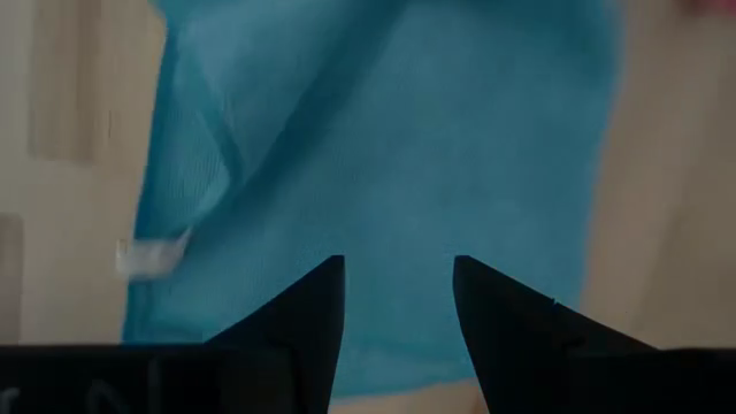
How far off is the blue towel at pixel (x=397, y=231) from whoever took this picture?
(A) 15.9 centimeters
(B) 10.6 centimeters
(A)
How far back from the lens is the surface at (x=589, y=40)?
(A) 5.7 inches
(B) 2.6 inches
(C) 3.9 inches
(A)
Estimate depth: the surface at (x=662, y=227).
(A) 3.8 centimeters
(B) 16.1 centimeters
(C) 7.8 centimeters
(B)
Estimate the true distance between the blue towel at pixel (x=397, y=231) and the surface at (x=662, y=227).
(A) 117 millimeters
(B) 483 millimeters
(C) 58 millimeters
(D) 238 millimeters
(A)
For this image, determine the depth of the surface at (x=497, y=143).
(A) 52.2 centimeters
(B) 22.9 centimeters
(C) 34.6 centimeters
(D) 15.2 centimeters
(D)
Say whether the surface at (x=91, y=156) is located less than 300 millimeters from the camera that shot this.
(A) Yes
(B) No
(A)
